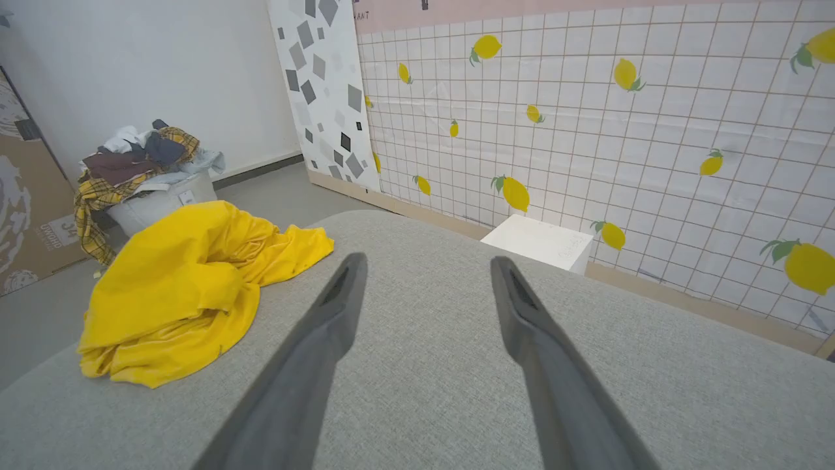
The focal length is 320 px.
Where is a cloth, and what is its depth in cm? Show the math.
Position in the image: (169, 315)
Opposite edges: (138, 233), (239, 339)
Size in the image = √((239 − 138)² + (339 − 233)²) = 146 px
Real size ≈ 13.7 cm
Depth = focal length × real size ÷ size in the image = 320 × 13.7 ÷ 146 = 30.0 cm
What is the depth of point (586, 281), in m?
0.34
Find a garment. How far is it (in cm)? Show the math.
Position in the image: (117, 167)
Opposite edges: (90, 175), (143, 154)
Size in the image = √((143 − 90)² + (175 − 154)²) = 57 px
Real size ≈ 17.3 cm
Depth = focal length × real size ÷ size in the image = 320 × 17.3 ÷ 57 = 97.1 cm
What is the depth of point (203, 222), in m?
0.31
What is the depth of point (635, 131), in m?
0.65
